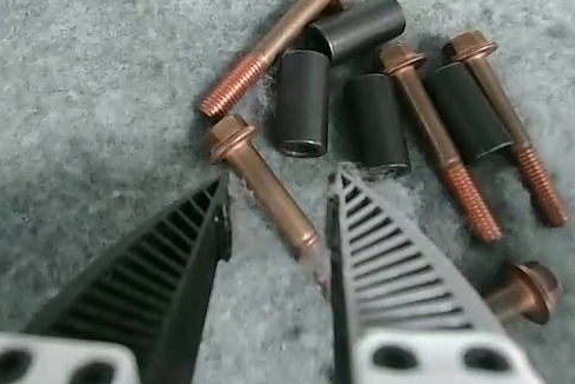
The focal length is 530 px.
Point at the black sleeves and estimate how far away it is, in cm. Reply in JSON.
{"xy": [302, 103], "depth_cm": 17.2}
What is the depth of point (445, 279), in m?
0.091
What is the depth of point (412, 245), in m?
0.102
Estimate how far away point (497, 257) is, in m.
0.172
